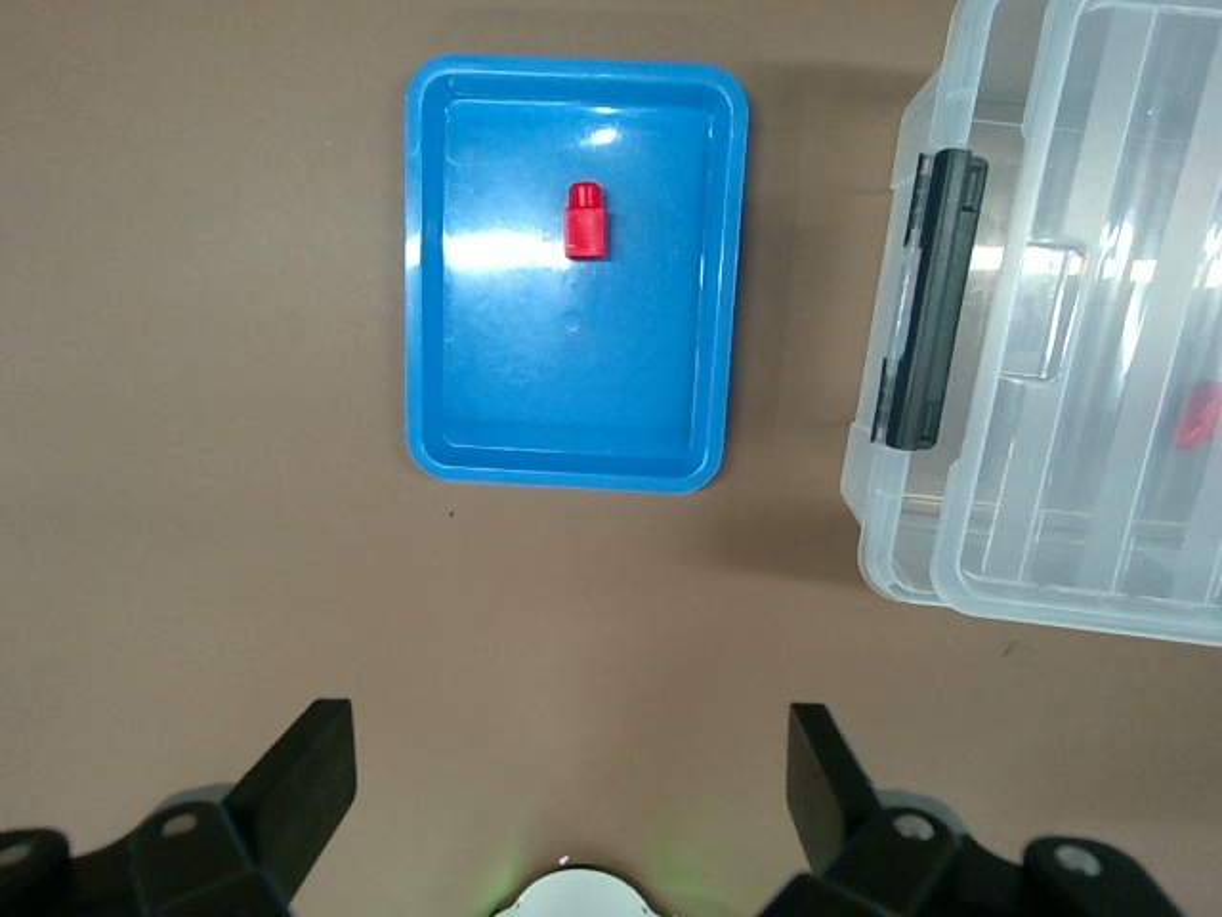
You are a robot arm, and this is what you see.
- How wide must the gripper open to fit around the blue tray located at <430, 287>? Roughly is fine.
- 10 in
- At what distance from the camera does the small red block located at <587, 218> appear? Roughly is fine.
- 23 in
